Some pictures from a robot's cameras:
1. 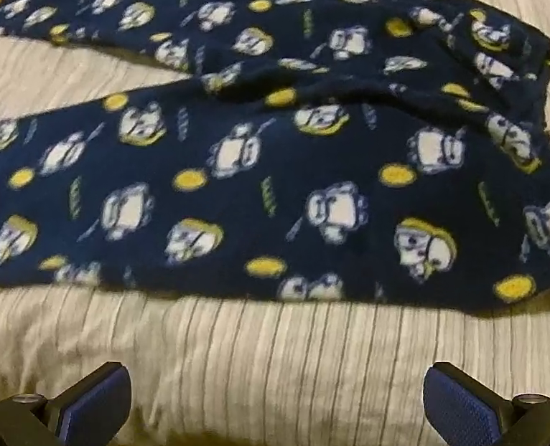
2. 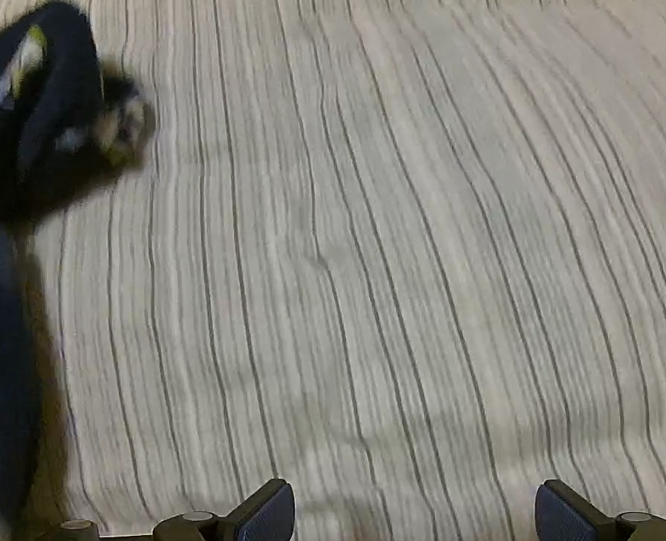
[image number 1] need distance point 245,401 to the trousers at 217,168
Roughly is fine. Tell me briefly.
Straight line: 21 cm.
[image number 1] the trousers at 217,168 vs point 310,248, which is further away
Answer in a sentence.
The trousers at 217,168, it's more distant.
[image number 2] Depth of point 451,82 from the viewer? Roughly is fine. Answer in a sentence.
The camera is 26 cm from point 451,82.
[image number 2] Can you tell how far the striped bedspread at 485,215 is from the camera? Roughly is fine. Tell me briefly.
About 23 cm from the camera.
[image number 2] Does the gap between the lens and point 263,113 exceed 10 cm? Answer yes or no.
yes
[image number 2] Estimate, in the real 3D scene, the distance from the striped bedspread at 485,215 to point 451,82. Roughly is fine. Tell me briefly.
Somewhere around 8 cm.
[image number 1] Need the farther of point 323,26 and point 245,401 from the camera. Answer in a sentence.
Point 323,26, it's more distant.
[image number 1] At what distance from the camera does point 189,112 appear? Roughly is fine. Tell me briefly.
Close to 52 cm.
